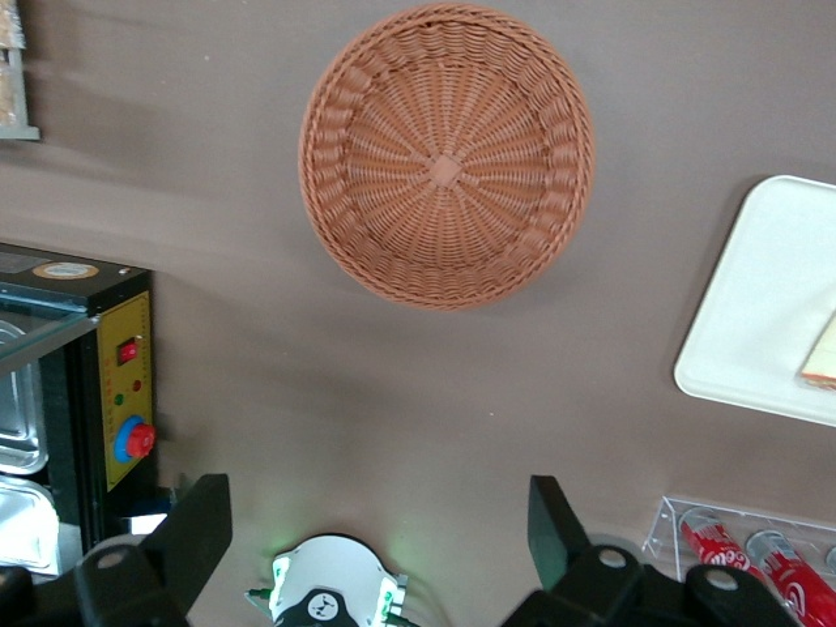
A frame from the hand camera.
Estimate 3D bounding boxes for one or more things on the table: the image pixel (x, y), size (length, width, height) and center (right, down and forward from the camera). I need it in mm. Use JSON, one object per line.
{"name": "round wicker basket", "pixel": [447, 156], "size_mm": [284, 283, 48], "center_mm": [29, -154, 530]}

